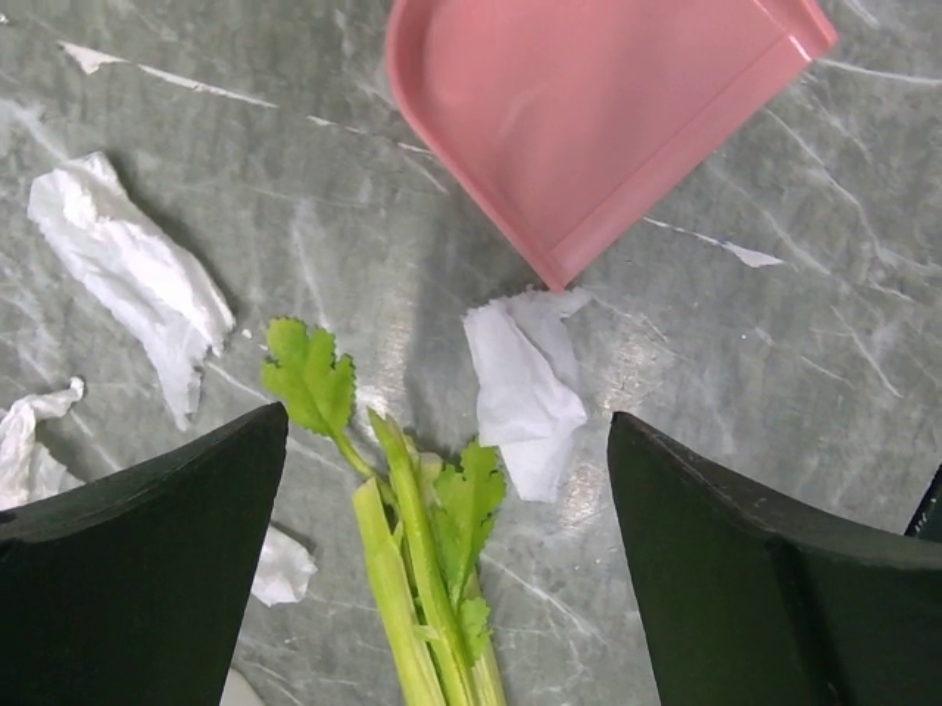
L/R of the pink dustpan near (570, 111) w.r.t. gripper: Right
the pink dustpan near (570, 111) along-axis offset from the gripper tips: 15 centimetres
